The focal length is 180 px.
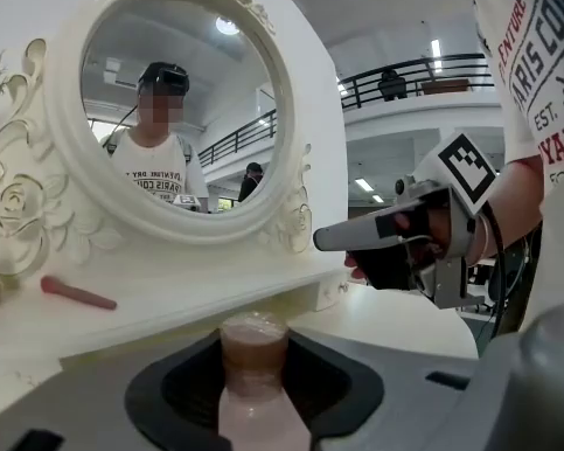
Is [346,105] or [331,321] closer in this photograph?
[331,321]

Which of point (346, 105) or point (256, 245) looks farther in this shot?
point (346, 105)

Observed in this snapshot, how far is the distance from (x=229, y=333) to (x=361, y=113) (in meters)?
3.417

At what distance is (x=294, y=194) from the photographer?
1.505ft

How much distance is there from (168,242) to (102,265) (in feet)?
0.308

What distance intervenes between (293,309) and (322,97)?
31.43 inches

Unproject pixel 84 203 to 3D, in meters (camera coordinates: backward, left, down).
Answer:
(-0.127, 0.222, -0.032)

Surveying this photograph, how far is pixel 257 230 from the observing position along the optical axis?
35.6cm

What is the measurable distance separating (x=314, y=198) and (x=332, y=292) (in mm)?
291

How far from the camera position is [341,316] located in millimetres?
346

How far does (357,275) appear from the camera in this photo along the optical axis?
211 mm

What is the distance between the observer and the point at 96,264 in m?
0.138

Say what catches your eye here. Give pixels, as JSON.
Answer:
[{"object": "oval mirror", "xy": [182, 98]}, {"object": "small bottle", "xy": [255, 413]}]

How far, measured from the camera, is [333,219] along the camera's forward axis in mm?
712

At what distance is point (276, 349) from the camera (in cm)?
7.4

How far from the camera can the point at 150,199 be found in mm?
187

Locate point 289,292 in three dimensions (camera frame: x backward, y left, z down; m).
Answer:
(-0.387, -0.019, 0.152)

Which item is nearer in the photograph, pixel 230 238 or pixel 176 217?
pixel 176 217
